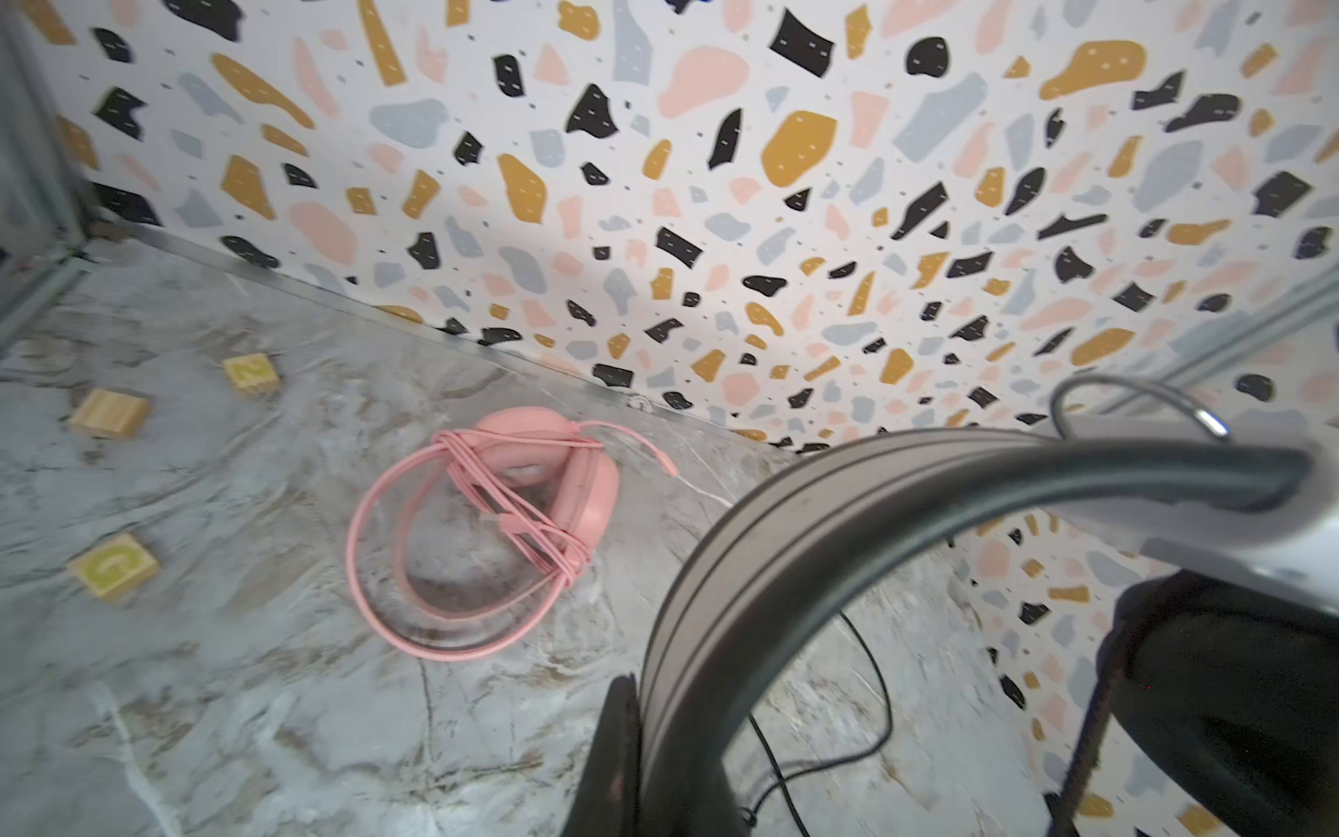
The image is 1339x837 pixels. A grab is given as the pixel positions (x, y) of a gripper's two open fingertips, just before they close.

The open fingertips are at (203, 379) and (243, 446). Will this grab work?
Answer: No

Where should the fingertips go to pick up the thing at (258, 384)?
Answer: [[215, 389], [290, 370]]

